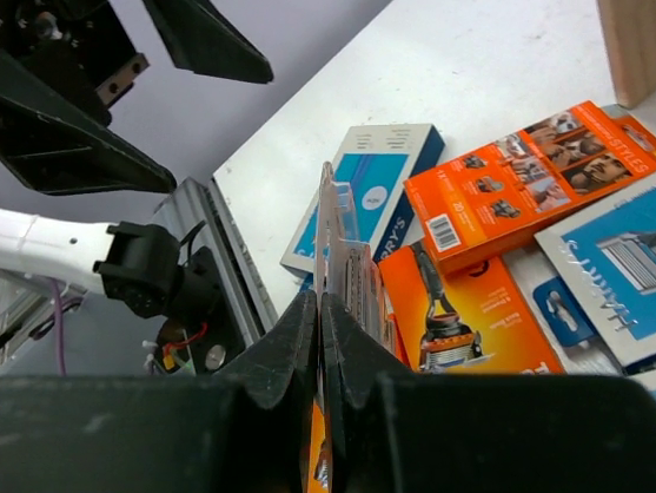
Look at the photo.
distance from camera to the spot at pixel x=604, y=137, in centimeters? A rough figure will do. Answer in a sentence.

The spot at pixel x=604, y=137 sits 37 centimeters from the camera.

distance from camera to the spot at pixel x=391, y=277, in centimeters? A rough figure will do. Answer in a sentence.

The spot at pixel x=391, y=277 sits 42 centimeters from the camera.

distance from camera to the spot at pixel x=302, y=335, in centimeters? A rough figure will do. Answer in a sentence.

The spot at pixel x=302, y=335 sits 10 centimeters from the camera.

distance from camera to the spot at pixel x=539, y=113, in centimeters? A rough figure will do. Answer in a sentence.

The spot at pixel x=539, y=113 sits 45 centimeters from the camera.

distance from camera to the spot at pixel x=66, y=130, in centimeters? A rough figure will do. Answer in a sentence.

The spot at pixel x=66, y=130 sits 19 centimeters from the camera.

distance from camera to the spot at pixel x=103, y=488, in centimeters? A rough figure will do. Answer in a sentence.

The spot at pixel x=103, y=488 sits 3 centimeters from the camera.

